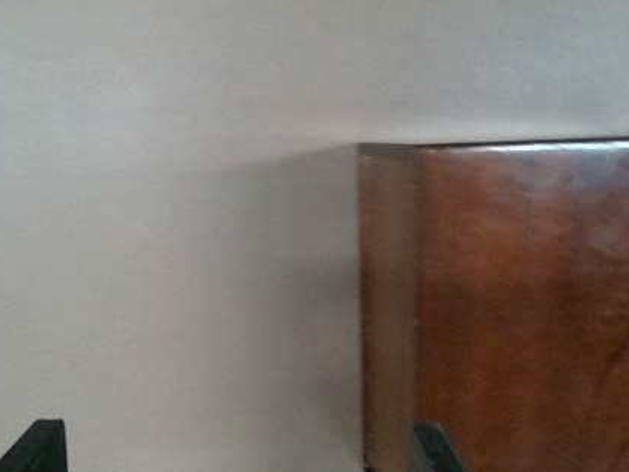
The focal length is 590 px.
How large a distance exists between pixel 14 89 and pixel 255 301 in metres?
0.313

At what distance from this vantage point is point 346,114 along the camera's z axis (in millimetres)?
573

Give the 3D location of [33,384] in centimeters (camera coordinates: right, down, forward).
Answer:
(-29.1, 15.4, 58.5)

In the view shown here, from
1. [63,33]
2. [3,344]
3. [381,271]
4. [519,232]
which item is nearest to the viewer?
[519,232]

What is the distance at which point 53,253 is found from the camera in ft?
1.860

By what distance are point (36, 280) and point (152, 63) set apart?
245mm

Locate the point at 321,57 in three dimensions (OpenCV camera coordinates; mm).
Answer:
(6, -172, 563)

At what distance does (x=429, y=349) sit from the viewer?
390 millimetres

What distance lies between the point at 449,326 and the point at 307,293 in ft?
0.750

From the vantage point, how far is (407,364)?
1.348ft

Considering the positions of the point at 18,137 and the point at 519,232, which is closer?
the point at 519,232

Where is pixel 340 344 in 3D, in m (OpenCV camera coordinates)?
(0.026, 0.113, 0.608)

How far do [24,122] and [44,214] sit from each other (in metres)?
0.091

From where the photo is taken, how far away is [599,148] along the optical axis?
1.244 feet

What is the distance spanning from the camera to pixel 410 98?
577 mm

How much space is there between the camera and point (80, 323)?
22.82 inches

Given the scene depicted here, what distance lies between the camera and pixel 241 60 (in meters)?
0.557

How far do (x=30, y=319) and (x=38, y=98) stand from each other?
0.222 m

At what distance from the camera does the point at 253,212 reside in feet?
1.901

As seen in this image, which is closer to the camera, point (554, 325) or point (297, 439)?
point (554, 325)

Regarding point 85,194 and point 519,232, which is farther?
point 85,194

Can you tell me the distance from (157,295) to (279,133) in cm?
20.4

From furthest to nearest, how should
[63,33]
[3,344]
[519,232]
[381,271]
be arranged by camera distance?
[3,344] → [63,33] → [381,271] → [519,232]
